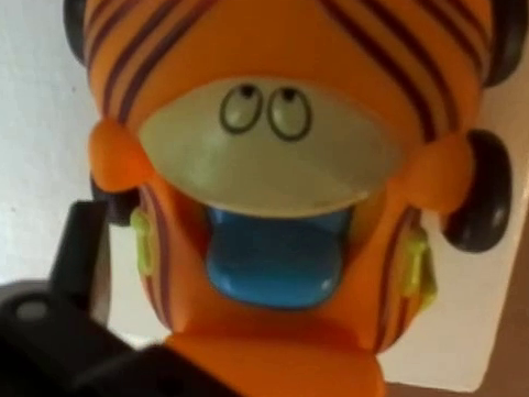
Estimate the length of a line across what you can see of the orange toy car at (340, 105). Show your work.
Actual size ≈ 8.5 cm
Edge pixels: (89, 150), (504, 77)
Size in the image = √((504 - 89)² + (150 - 77)²) = 421 px
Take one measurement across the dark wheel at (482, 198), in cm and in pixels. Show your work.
Actual size ≈ 2.7 cm
Edge pixels: (468, 251), (499, 138)
Size in the image = √((499 - 468)² + (251 - 138)²) = 117 px
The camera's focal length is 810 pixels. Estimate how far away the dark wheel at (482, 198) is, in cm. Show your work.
Distance = focal length · actual size / size in the image = 810 · 2.7 / 117 = 18.7 cm
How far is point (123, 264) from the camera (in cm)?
23.7
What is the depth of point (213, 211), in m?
0.170
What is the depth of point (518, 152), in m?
0.198
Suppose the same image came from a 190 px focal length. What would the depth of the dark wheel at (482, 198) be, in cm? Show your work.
Distance = focal length · actual size / size in the image = 190 · 2.7 / 117 = 4.4 cm
